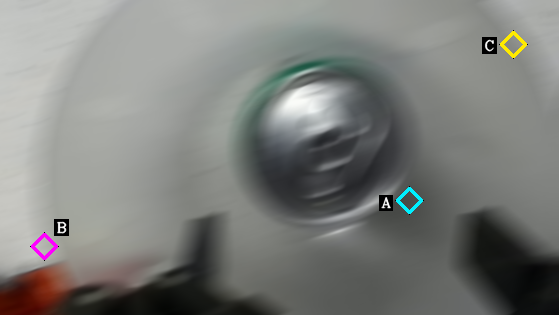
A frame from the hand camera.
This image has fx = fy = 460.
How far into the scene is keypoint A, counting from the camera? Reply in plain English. The camera is 26.9 cm from keypoint A.
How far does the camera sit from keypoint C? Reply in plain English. Around 25.0 cm.
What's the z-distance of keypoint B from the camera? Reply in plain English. Somewhere near 27.6 cm.
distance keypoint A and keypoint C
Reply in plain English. Around 9.7 cm.
